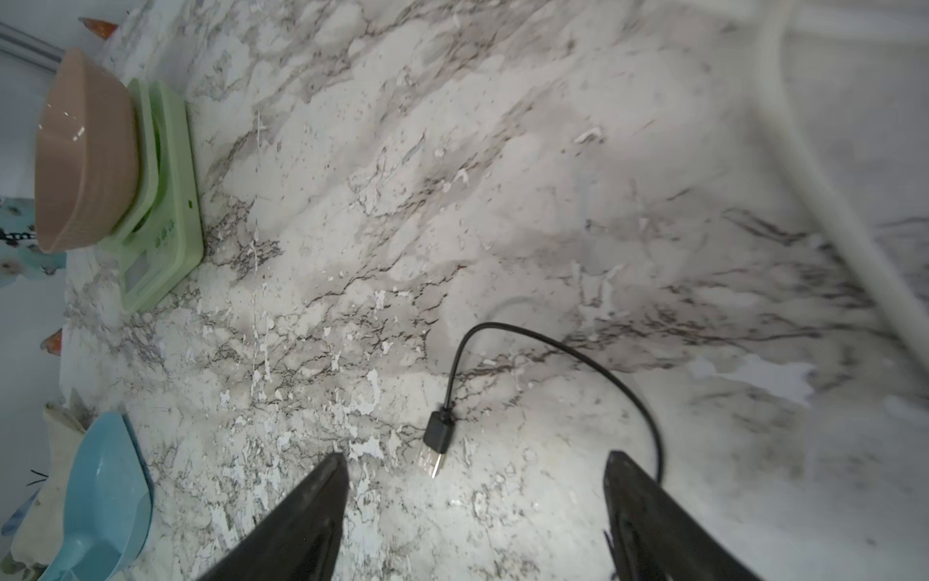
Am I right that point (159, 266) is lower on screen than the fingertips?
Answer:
No
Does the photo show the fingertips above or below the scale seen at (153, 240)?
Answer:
Below
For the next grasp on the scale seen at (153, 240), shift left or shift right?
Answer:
Left
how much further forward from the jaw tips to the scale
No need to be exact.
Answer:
21 centimeters
